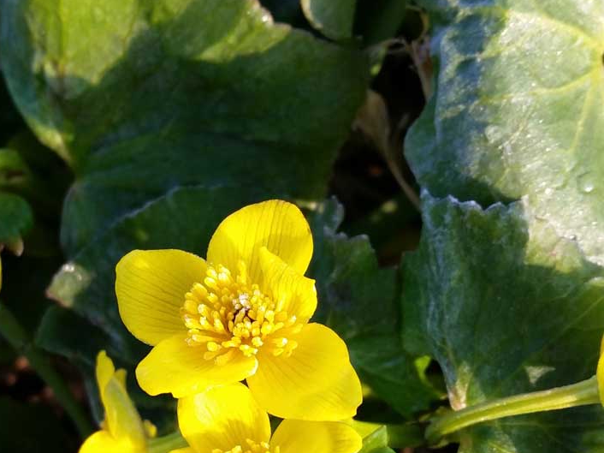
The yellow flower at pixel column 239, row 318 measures 38 mm across.
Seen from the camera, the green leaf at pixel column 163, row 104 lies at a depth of 306 mm.
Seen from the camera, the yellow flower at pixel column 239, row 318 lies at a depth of 237 mm.
